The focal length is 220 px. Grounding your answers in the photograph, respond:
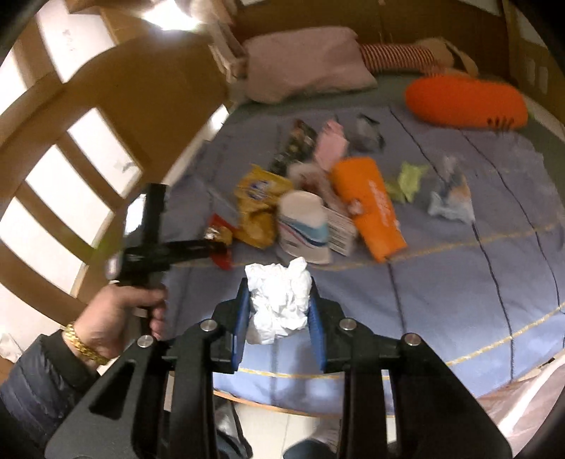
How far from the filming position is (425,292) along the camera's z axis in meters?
0.23

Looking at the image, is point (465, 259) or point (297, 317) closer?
point (297, 317)

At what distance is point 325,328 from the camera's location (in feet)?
0.27

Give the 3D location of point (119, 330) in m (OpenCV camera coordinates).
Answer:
(-0.167, 0.105, 0.162)

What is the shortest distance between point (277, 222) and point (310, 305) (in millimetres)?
187

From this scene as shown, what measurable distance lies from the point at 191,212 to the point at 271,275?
0.40 m

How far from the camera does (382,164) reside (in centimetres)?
38.2

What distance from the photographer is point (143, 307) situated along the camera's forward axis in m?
0.20

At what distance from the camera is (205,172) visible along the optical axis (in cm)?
55.0

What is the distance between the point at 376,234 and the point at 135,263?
0.28m

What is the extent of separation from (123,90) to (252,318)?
603 mm

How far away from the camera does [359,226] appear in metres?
0.27

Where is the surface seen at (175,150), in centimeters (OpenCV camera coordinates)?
(-31.7, -24.2, 57.7)

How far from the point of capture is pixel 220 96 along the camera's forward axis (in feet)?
2.63

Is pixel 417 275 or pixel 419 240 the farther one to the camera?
pixel 419 240

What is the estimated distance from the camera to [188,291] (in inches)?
13.34

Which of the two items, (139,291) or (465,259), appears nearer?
(139,291)

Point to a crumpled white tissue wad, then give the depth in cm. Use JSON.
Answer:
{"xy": [279, 300], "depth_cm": 11.6}
